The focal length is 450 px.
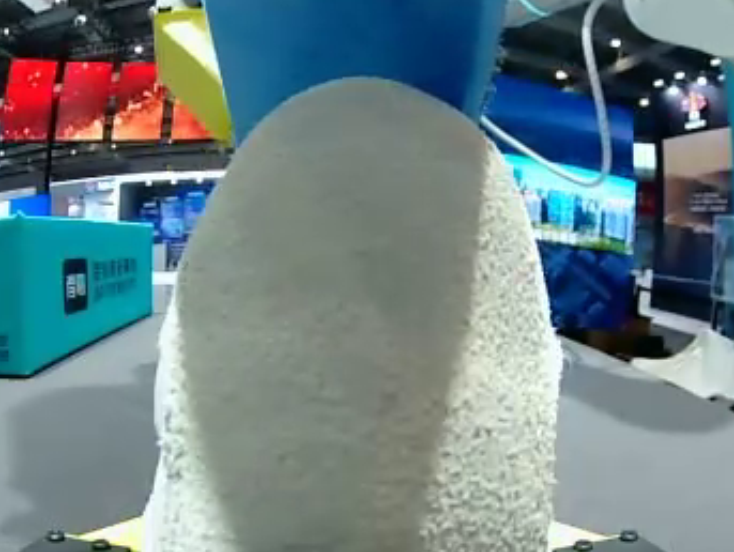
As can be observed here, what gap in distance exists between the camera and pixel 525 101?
9.697 feet

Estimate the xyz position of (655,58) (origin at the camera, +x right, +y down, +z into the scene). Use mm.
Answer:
(3319, -2717, 4088)

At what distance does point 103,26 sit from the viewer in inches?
173.93

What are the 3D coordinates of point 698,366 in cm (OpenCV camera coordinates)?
(148.1, 33.5, 159.4)

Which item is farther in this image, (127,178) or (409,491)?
(127,178)

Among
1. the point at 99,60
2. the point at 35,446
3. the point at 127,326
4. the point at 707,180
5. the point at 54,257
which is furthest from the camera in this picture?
the point at 99,60

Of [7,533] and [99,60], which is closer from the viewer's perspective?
[7,533]

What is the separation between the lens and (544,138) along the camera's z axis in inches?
116.30

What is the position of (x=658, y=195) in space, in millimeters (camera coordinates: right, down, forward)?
(3382, -1082, 4491)

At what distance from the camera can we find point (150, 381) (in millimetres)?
328

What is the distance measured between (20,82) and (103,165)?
75.47 inches

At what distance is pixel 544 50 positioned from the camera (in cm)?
481.9

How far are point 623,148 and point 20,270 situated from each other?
3662 mm

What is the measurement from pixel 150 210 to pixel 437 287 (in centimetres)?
544.5

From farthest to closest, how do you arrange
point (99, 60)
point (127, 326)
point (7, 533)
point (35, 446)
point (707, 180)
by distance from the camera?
point (99, 60)
point (707, 180)
point (127, 326)
point (35, 446)
point (7, 533)

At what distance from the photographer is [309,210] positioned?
0.06 metres

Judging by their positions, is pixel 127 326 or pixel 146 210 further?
pixel 146 210

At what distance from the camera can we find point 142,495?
165 mm

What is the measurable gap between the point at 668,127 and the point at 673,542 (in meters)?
5.76

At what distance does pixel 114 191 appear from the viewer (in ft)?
15.69

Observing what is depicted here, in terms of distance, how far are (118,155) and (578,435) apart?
576.8 cm

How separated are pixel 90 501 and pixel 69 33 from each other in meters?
6.48

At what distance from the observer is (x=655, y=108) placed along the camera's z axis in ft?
14.76
